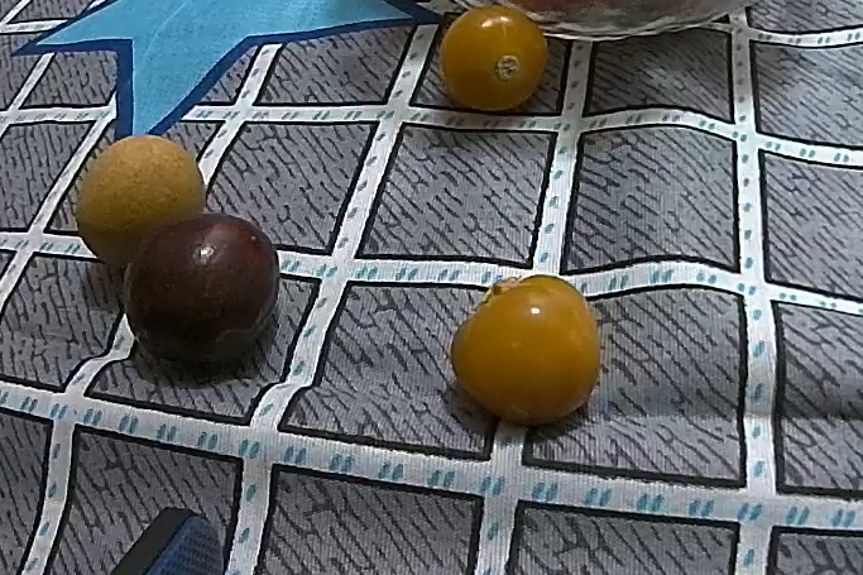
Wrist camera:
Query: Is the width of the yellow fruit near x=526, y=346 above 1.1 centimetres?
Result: Yes.
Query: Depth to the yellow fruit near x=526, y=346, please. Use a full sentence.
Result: The yellow fruit near x=526, y=346 lies at roughly 4.4 inches from the camera.
